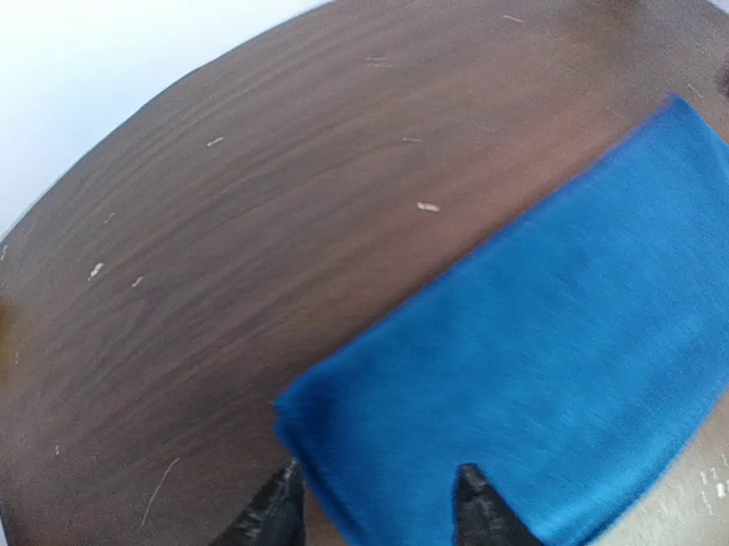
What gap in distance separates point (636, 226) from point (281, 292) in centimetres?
19.9

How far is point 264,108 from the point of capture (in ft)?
0.899

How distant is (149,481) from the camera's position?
0.588ft

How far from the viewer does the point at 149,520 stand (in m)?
0.170

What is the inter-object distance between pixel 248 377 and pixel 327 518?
0.084 m

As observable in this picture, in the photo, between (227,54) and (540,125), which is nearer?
(540,125)

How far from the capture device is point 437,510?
0.469 ft

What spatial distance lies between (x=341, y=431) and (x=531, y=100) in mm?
241

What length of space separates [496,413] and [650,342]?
8.5 cm

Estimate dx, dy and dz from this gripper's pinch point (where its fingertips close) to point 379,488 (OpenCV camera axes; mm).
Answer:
(1, 36, 58)

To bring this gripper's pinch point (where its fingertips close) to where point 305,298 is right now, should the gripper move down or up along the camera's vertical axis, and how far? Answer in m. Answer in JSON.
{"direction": "up", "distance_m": 0.045}

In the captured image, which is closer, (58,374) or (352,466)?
(352,466)

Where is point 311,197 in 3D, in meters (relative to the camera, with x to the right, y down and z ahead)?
(-0.039, -0.054, 0.230)

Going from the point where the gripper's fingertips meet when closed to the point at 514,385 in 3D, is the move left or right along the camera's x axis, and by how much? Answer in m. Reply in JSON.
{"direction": "right", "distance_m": 0.061}

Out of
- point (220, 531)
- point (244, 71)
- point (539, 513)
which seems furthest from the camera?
point (244, 71)

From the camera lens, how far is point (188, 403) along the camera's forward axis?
7.64 inches

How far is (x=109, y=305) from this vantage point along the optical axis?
0.759 ft

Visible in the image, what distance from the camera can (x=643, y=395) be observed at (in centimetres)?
14.4

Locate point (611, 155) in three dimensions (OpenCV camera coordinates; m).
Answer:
(0.144, -0.079, 0.194)

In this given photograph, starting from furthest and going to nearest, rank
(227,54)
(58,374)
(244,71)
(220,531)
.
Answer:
(227,54)
(244,71)
(58,374)
(220,531)

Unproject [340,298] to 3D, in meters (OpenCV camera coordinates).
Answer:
(-0.018, 0.007, 0.202)

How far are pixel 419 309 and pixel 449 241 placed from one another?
0.045m

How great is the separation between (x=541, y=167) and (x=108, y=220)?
1.077 ft

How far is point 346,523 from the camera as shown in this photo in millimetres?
147

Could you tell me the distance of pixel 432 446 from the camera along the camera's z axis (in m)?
0.156

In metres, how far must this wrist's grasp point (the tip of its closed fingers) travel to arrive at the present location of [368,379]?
0.080
